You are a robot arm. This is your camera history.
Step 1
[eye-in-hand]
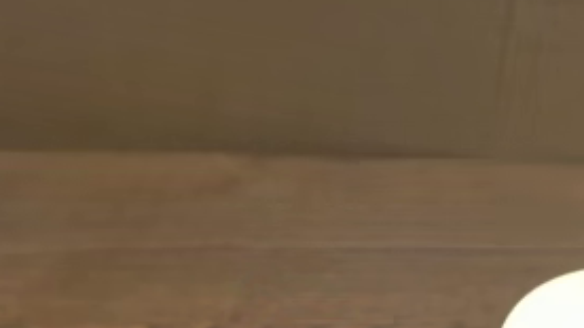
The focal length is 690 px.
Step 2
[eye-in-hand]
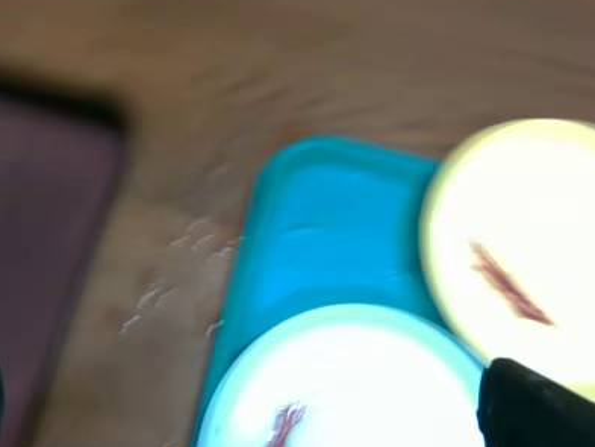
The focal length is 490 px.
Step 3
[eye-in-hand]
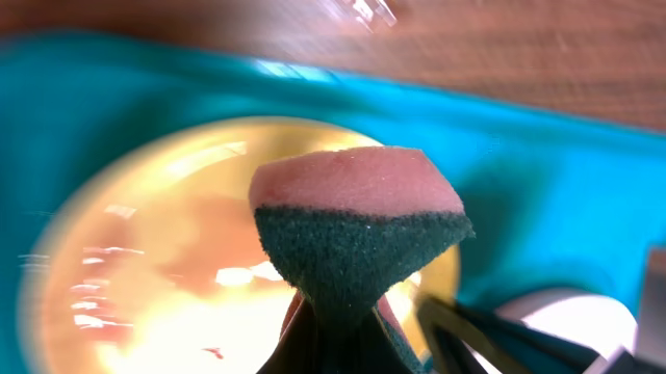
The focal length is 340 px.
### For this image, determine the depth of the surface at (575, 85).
17.6 cm

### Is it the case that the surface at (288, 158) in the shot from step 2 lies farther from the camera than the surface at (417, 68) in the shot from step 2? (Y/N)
N

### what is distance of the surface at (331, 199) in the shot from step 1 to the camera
54.2 cm

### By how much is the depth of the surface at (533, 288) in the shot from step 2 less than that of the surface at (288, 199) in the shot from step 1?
18.8 cm

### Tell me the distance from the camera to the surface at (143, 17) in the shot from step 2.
38.1 cm

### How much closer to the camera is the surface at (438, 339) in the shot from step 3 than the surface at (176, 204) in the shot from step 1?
36.3 cm

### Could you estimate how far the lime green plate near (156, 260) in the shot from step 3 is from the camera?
14.7 cm

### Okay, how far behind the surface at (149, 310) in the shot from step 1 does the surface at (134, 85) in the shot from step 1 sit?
19.2 cm

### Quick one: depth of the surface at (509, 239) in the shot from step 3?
20.1 cm

